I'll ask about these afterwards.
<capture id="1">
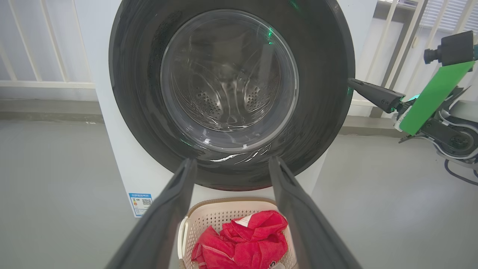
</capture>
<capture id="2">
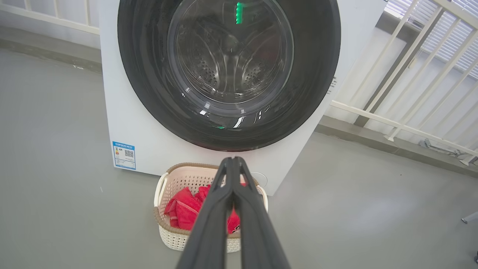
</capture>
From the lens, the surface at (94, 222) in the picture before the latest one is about 622 mm away.
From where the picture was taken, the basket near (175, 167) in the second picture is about 559 mm away.
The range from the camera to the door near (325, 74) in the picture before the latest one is 372 mm.
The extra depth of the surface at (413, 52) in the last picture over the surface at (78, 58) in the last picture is 233 mm.
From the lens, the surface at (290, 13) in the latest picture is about 372 mm away.
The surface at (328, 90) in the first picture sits 379 mm from the camera.
